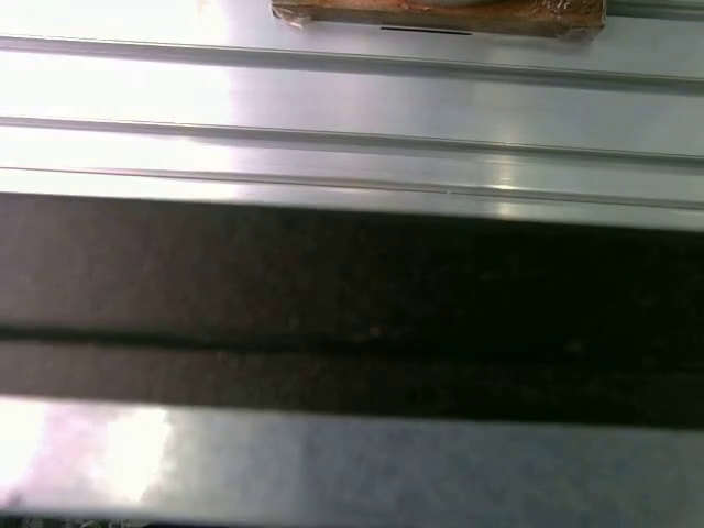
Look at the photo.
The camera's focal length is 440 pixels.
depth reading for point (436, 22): 209 mm
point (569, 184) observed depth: 209 mm
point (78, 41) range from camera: 209 mm
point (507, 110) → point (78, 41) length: 210 mm
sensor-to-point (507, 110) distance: 210 mm
